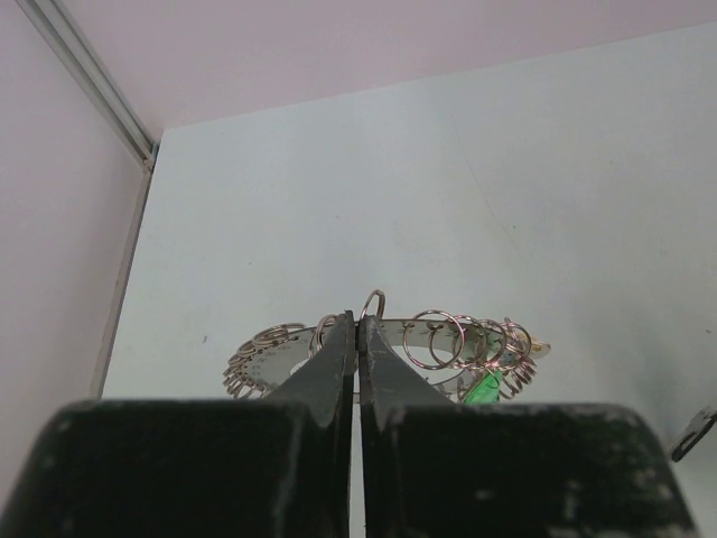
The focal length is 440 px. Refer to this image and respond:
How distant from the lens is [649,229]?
45.2 cm

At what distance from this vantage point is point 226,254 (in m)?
0.510

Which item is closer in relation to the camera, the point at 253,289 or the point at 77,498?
the point at 77,498

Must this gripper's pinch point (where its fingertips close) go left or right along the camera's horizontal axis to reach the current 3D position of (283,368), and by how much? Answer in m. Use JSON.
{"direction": "left", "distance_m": 0.030}

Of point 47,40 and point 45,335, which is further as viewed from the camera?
point 47,40

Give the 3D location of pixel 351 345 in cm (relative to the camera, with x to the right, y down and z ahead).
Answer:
(-0.3, 1.9, 11.5)

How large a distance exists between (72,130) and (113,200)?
0.097 metres

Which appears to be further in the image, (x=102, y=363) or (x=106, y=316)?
(x=106, y=316)

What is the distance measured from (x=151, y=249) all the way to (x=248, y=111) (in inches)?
10.25

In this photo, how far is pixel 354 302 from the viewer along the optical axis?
452 mm

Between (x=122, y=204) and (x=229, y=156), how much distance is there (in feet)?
0.529

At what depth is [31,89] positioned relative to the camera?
0.471 m

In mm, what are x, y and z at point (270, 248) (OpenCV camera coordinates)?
(-106, -28, 507)

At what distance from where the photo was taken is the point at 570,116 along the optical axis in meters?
0.557

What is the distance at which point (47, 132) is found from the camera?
48.4 cm

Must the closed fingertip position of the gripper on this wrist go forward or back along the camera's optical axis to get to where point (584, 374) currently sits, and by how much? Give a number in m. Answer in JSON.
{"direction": "forward", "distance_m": 0.231}

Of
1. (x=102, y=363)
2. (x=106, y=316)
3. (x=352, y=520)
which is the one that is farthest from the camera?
(x=106, y=316)

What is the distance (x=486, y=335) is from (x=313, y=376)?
0.100 meters

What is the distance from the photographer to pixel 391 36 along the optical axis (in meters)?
0.584

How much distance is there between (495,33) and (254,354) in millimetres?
595

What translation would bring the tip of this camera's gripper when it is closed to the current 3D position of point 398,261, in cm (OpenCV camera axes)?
(4.0, -2.9, 32.3)

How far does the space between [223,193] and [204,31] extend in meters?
0.206

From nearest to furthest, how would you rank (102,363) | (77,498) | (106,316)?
1. (77,498)
2. (102,363)
3. (106,316)

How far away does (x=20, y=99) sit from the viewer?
45.3 centimetres

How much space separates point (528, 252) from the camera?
45.7cm

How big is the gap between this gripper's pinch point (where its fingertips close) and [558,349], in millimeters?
310

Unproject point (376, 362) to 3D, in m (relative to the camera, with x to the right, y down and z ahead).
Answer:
(0.003, 0.021, 0.101)
